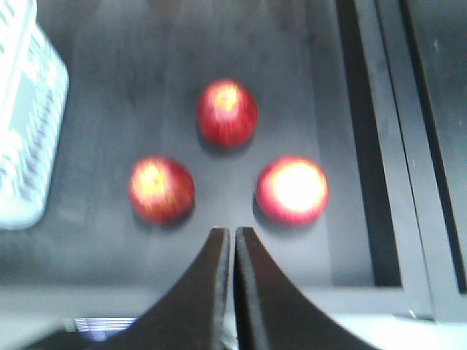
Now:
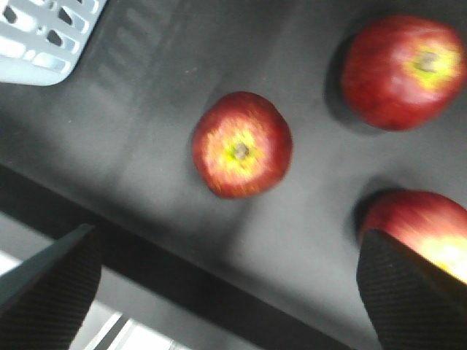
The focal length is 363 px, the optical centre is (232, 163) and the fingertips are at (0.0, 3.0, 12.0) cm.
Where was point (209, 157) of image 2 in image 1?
[136, 194]
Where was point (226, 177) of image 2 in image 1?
[151, 199]
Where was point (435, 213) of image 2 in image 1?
[280, 165]
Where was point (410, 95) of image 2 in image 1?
[225, 116]
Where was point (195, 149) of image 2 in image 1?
[129, 197]
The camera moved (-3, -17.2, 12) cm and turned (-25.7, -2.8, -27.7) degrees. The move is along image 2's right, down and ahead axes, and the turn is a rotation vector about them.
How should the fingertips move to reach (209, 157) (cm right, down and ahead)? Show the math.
In image 1: (136, 194)
Lens distortion: small
Without the rotation = (136, 194) rotated by (25.7, 2.8, 27.7) degrees = (184, -18)
Disparity in y = -18 - 157 = -175 px
Pixels from centre = -18 - 163 = -181 px
Depth = (focal length · move down - pixels from centre · move ahead) / disparity = (363 · (-17.2) - (-181) · 12) / (-175) = (-6243.6 - (-2172)) / (-175) = -4071.6 / (-175) = 23.3 cm
Right of the camera = (x - centre x) · depth / focal length = (209 - 232) · 23.3 / 363 = -1.5 cm
Down from the camera = (y - centre y) · depth / focal length = (157 - 163) · 23.3 / 363 = -0.4 cm
Offset = (right, down, depth) - fingertips = (-1.5, -0.4, 23.3) - (0.0, 3.0, 12.0) = (-1.5, -3.4, 11.3) cm
Is that point where the fingertips would close? no
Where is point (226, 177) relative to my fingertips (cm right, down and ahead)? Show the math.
In image 1: (151, 199)
Lens distortion: small
Without the rotation = (151, 199) rotated by (25.7, 2.8, 27.7) degrees = (196, -4)
Disparity in y = -4 - 177 = -181 px
Pixels from centre = -4 - 163 = -167 px
Depth = (focal length · move down - pixels from centre · move ahead) / disparity = (363 · (-17.2) - (-167) · 12) / (-181) = (-6243.6 - (-2004)) / (-181) = -4239.6 / (-181) = 23.4 cm
Right of the camera = (x - centre x) · depth / focal length = (226 - 232) · 23.4 / 363 = -0.4 cm
Down from the camera = (y - centre y) · depth / focal length = (177 - 163) · 23.4 / 363 = 0.9 cm
Offset = (right, down, depth) - fingertips = (-0.4, 0.9, 23.4) - (0.0, 3.0, 12.0) = (-0.4, -2.1, 11.4) cm
Is that point where the fingertips would close? no
